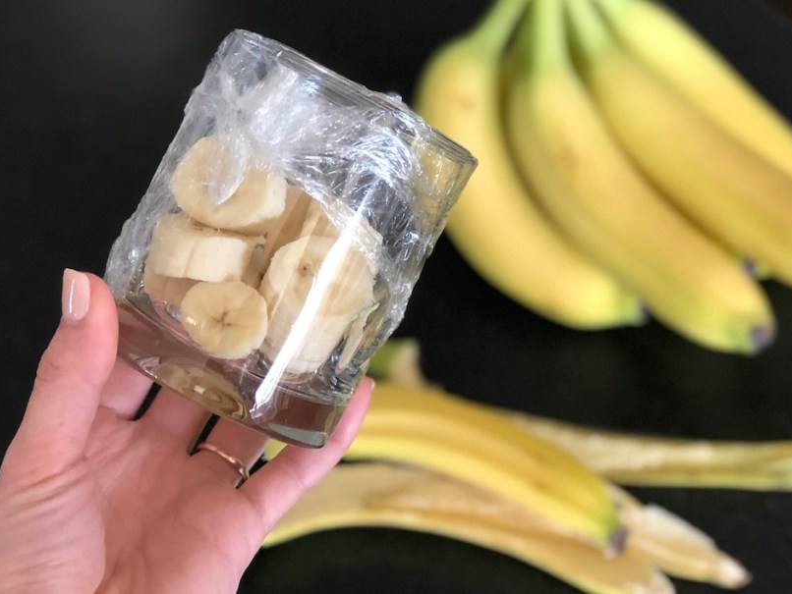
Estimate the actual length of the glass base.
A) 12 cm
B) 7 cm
B) 7 cm
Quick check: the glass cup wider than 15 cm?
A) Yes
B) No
B) No
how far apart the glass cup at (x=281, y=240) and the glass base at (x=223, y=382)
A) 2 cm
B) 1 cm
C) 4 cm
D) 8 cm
C) 4 cm
